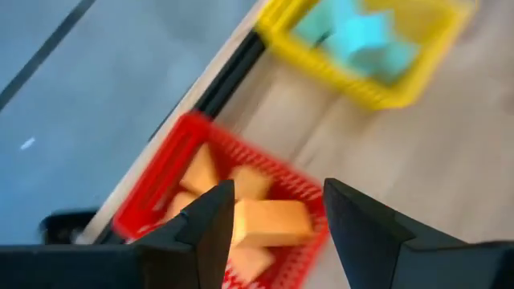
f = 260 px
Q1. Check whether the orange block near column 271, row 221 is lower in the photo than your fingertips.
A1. Yes.

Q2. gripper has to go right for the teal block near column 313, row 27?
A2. Yes.

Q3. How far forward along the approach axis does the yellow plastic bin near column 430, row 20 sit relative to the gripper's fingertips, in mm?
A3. 177 mm.

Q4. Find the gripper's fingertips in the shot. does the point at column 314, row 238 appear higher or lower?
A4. Lower.

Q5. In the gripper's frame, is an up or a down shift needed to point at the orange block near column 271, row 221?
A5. Down.

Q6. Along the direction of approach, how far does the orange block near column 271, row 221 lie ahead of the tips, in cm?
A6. 8.2 cm.

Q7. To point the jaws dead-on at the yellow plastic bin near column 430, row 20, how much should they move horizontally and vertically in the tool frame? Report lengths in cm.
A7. 15.4 cm right, 8.5 cm up.

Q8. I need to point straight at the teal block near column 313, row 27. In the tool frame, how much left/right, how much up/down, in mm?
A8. 47 mm right, 80 mm up.

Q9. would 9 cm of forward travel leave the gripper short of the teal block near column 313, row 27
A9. Yes.

